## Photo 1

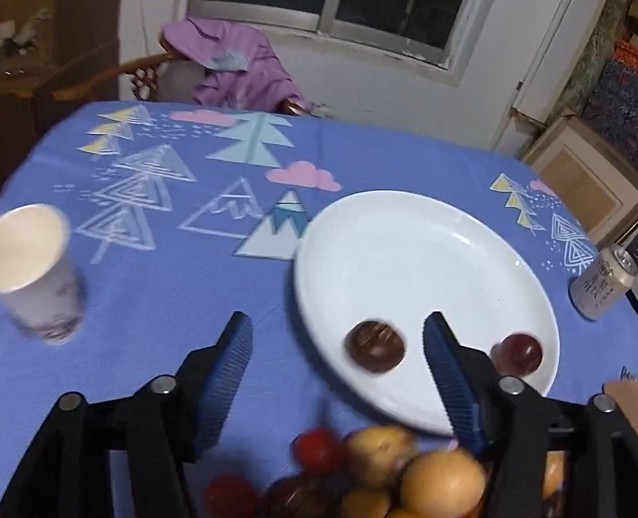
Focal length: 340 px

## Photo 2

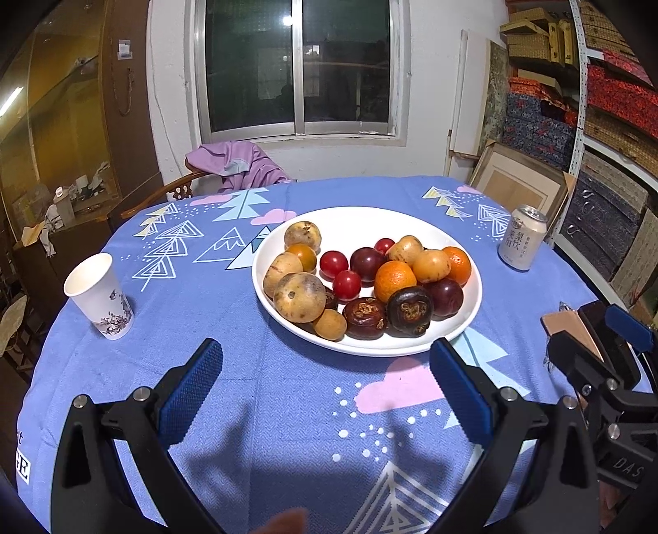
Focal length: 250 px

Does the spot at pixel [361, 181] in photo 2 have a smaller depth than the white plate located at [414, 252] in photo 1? Nope.
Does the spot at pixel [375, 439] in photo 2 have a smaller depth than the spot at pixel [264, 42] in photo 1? Yep.
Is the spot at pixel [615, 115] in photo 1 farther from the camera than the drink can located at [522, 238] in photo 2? Yep.
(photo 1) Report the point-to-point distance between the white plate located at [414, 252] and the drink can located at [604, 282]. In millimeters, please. 249 millimeters.
